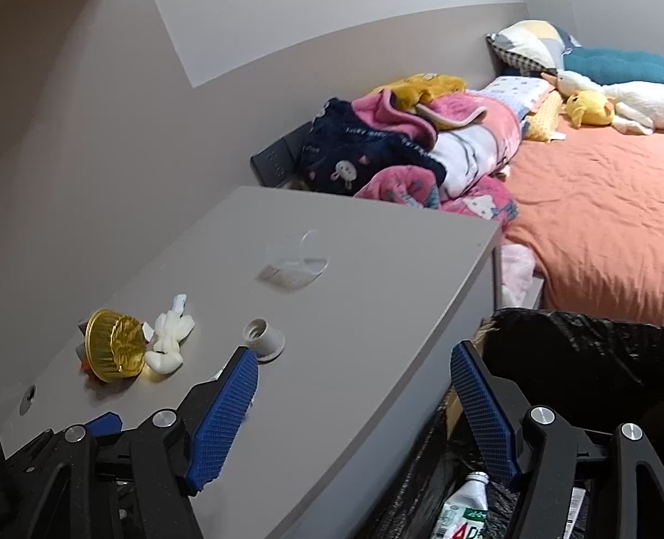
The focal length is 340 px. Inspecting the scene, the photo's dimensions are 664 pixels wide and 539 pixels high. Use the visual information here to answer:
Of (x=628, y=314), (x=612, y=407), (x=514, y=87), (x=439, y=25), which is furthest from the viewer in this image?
(x=514, y=87)

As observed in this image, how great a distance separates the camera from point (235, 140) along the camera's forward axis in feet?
1.943

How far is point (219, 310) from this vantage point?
34.9 centimetres

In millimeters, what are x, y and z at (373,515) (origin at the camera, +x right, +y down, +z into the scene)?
(38, 251, 274)

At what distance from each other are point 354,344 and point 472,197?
1.675ft

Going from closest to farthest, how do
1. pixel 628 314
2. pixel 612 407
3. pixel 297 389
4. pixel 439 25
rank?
1. pixel 297 389
2. pixel 612 407
3. pixel 628 314
4. pixel 439 25

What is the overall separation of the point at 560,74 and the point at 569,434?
162.5 cm

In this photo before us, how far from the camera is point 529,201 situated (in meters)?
0.705

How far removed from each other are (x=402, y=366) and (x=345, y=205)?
0.246 meters

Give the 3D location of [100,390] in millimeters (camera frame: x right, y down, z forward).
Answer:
(-285, 147, 318)

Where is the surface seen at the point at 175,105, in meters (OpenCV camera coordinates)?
(-0.277, -0.283, 0.489)

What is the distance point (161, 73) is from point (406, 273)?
520 mm

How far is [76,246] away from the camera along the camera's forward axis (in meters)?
0.434

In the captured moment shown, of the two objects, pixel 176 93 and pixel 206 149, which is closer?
pixel 176 93

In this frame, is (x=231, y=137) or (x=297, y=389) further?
(x=231, y=137)

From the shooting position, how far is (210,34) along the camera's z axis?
0.479 metres

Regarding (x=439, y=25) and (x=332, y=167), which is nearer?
(x=332, y=167)

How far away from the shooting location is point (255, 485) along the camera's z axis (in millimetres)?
189

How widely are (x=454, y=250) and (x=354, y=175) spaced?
1.072 ft

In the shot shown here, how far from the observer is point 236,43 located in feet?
1.710

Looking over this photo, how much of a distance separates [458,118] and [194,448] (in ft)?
2.618

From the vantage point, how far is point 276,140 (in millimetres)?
654

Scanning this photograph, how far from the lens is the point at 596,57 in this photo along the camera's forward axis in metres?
0.988
